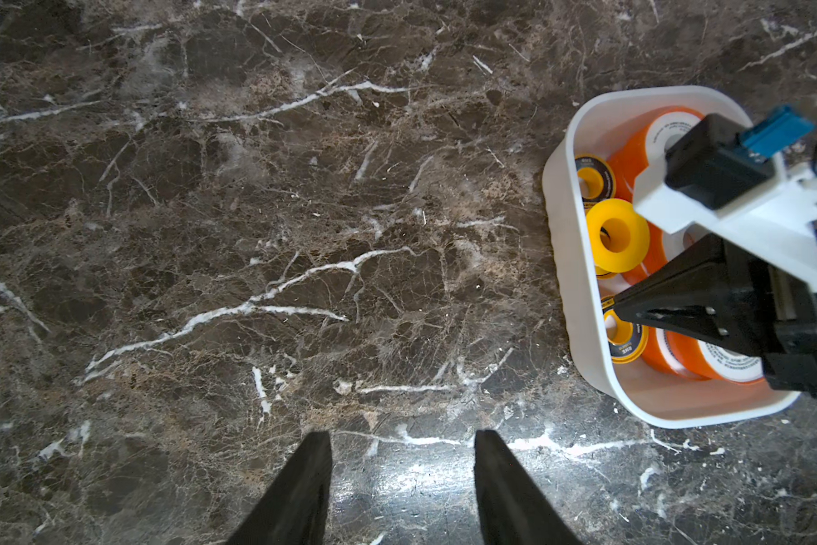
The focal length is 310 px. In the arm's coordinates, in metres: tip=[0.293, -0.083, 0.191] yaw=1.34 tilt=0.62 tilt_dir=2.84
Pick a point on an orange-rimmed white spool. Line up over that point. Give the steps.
Orange-rimmed white spool: at (723, 363)
Going straight down, the gripper lands at: (390, 364)
Error right in the picture ≈ 0.257 m
Error up in the picture ≈ 0.005 m
Picture right, in the arm's axes = (cos(yaw), sin(yaw)) = (cos(1.34), sin(1.34)) = (0.229, 0.973)
Picture up, in the arm's axes = (-sin(yaw), cos(yaw)) = (-0.973, 0.229)
Move = error right · picture right + error up · picture up = 0.257 · (0.229, 0.973) + 0.005 · (-0.973, 0.229) = (0.054, 0.251) m
Goal = tip + move = (0.293, -0.083) + (0.054, 0.251) = (0.347, 0.168) m
Distance to move = √(0.054² + 0.251²) = 0.257 m
Lined up before the move (within 0.02 m)? 0.257 ≥ 0.02, so no
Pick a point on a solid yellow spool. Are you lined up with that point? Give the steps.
Solid yellow spool: at (618, 234)
Going straight down, the gripper lands at: (390, 364)
Error right in the picture ≈ 0.194 m
Error up in the picture ≈ 0.105 m
Picture right, in the arm's axes = (cos(yaw), sin(yaw)) = (cos(1.34), sin(1.34)) = (0.229, 0.973)
Picture up, in the arm's axes = (-sin(yaw), cos(yaw)) = (-0.973, 0.229)
Move = error right · picture right + error up · picture up = 0.194 · (0.229, 0.973) + 0.105 · (-0.973, 0.229) = (-0.058, 0.213) m
Goal = tip + move = (0.293, -0.083) + (-0.058, 0.213) = (0.235, 0.130) m
Distance to move = √((-0.058)² + 0.213²) = 0.221 m
Lined up (within 0.02 m)? 0.221 ≥ 0.02, so no
